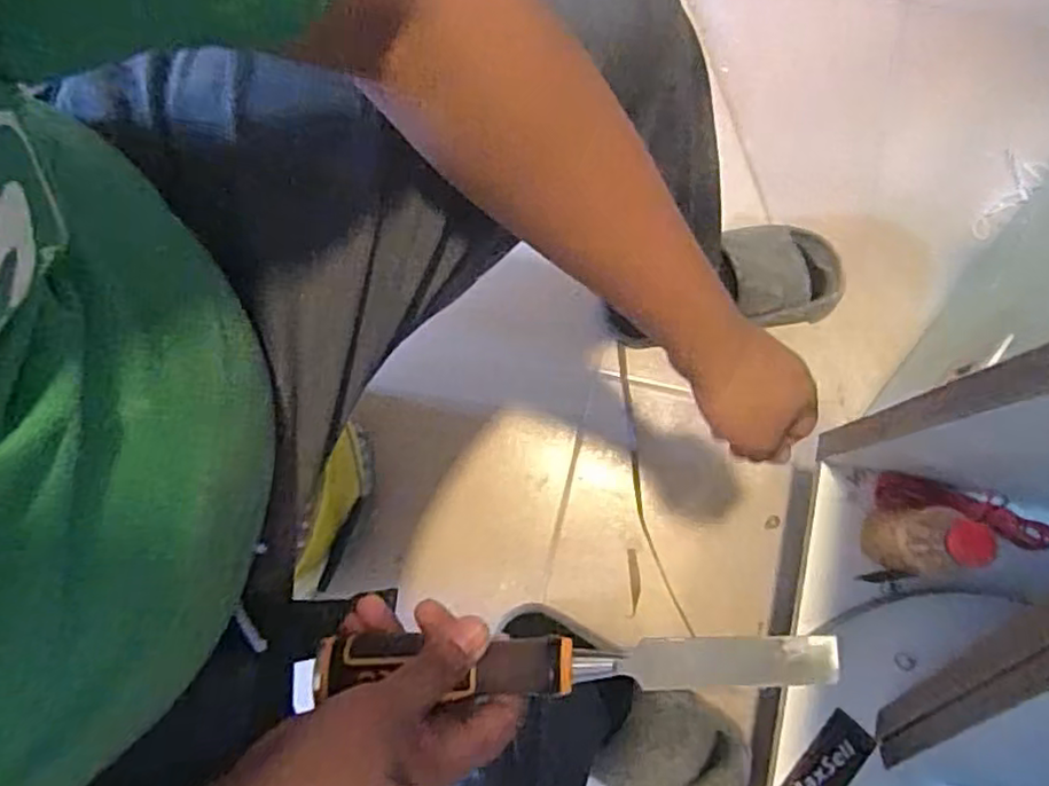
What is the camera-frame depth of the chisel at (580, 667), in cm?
38.8
